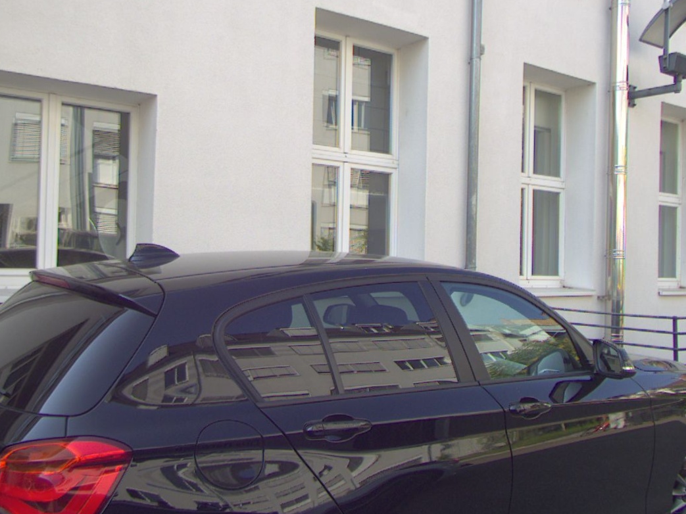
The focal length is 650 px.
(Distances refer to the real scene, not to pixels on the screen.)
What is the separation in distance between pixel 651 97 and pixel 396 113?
13.8 ft

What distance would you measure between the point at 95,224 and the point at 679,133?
8655mm

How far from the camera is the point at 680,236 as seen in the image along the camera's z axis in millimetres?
10152

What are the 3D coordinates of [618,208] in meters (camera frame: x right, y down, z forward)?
(3.39, -0.59, 8.64)

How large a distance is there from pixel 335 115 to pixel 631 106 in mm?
4472

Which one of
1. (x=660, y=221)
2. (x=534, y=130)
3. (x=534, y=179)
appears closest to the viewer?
(x=534, y=179)

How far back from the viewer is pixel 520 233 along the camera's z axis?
8.07m

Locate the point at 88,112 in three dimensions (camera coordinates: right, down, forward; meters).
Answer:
(-2.46, -1.35, 5.99)

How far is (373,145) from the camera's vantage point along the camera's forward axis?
707 centimetres

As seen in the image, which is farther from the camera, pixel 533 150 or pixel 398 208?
pixel 533 150

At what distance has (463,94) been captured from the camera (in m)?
6.71

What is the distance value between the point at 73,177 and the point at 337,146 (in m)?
4.09

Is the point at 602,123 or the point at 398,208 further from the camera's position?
the point at 602,123

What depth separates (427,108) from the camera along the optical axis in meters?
6.47

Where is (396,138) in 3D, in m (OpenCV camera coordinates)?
(0.51, -1.15, 6.65)

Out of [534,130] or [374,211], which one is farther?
[534,130]

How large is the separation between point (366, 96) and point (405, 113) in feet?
2.70

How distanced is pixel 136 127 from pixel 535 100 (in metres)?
5.67

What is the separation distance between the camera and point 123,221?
4975 mm

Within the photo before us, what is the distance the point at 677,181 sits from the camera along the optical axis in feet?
33.5

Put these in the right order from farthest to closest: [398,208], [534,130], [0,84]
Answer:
[534,130]
[398,208]
[0,84]

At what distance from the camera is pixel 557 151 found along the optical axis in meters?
8.47

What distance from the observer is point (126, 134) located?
4.98 meters
